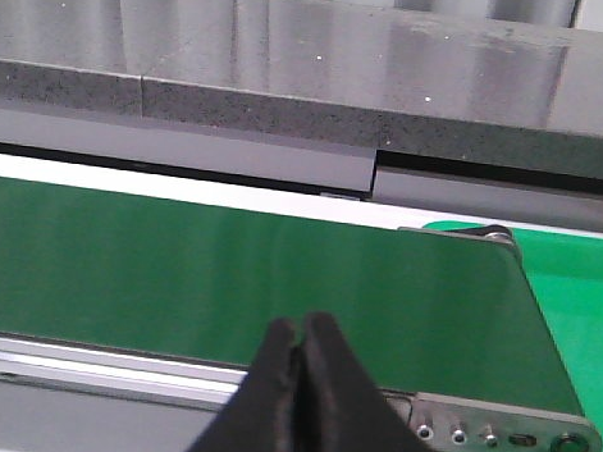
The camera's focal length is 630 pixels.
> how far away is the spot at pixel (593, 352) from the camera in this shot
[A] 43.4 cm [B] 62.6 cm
A
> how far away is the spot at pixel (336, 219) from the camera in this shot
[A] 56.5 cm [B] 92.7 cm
A
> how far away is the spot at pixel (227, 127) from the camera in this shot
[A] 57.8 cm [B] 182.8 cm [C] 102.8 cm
A
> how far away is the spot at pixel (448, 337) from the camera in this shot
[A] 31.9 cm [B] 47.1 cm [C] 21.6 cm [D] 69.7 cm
A
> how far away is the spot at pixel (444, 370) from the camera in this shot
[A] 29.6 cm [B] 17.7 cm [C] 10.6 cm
A
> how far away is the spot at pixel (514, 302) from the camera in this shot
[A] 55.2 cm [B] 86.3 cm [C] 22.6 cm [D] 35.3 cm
D
